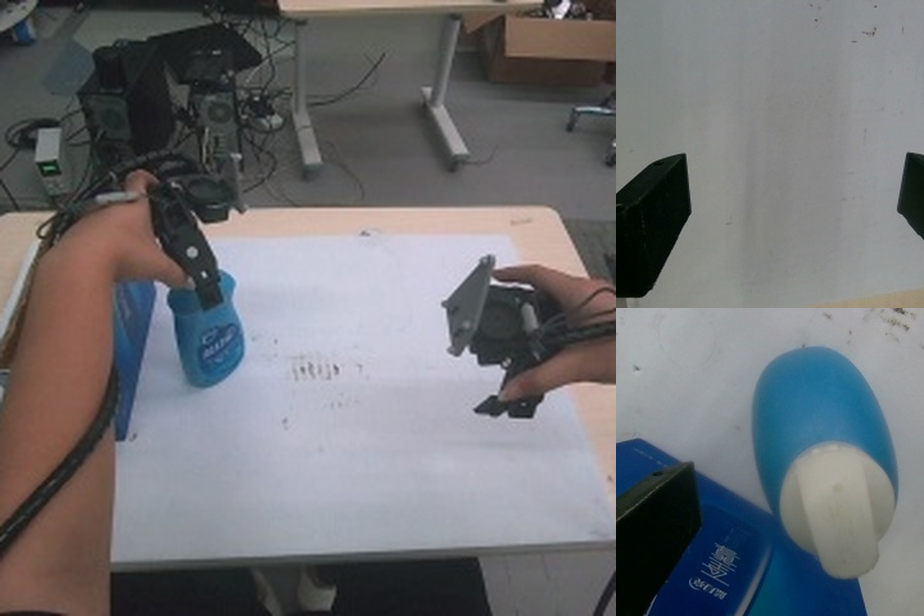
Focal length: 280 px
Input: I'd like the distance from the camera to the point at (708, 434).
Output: 271 mm.
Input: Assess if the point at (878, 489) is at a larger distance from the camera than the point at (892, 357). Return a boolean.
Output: False
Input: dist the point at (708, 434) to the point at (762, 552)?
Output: 122 mm.
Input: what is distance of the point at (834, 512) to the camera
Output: 68 mm.
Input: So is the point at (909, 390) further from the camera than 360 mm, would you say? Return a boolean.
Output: False
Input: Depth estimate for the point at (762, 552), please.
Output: 215 mm.
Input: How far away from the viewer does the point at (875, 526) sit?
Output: 71 mm.
